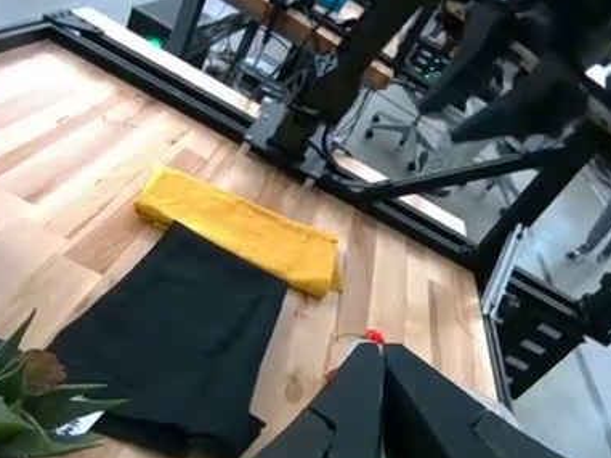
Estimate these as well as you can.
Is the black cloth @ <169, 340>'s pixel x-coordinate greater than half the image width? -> no
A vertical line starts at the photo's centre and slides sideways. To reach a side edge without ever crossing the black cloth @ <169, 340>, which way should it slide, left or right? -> right
